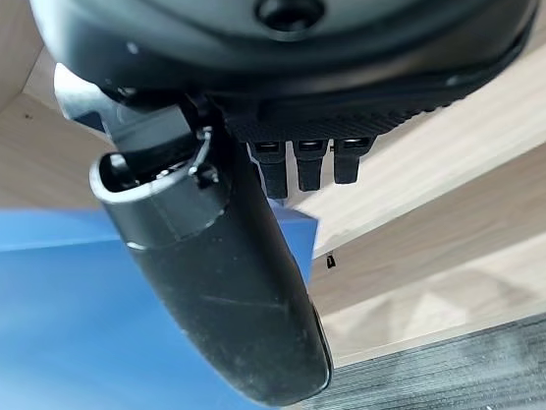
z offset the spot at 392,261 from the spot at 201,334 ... 23.3 inches
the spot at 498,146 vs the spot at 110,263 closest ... The spot at 110,263
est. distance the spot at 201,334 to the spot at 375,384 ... 28.1 inches
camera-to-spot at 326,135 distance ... 2.8 inches
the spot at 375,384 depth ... 25.2 inches
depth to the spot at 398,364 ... 24.5 inches
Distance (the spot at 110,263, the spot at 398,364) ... 26.4 inches
